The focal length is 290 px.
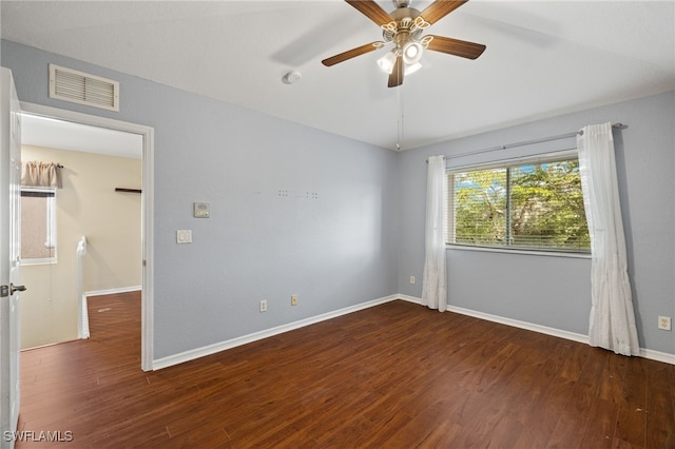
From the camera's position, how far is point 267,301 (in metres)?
3.27

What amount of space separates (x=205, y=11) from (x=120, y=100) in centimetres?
123

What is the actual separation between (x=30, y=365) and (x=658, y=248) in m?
5.80

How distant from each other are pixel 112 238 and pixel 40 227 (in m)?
0.96

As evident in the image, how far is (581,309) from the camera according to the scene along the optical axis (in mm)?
3109

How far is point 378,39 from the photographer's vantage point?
1970mm

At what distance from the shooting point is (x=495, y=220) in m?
3.86

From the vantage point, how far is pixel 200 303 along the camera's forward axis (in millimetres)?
2797

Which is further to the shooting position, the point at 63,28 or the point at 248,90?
the point at 248,90

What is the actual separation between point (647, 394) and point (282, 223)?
3.47 meters

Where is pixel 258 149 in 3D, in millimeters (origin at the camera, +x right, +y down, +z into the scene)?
(-873, -838, 3193)

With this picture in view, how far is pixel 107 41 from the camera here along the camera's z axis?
1.99 metres

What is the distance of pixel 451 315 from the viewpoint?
3.99 meters

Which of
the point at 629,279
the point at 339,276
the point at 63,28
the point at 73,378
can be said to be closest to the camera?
the point at 63,28

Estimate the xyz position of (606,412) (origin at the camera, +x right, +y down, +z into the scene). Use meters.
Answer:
(1.84, 1.29, 1.97)

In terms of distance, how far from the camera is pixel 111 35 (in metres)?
1.93

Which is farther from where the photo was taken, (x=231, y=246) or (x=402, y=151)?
(x=402, y=151)

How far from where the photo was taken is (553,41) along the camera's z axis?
196 cm

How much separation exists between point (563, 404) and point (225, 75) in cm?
364

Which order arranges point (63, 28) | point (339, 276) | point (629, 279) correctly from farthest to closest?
point (339, 276), point (629, 279), point (63, 28)

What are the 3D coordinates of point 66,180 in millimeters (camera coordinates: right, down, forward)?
(-4606, -745, 4895)

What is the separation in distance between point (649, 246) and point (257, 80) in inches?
156

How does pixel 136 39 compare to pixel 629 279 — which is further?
pixel 629 279
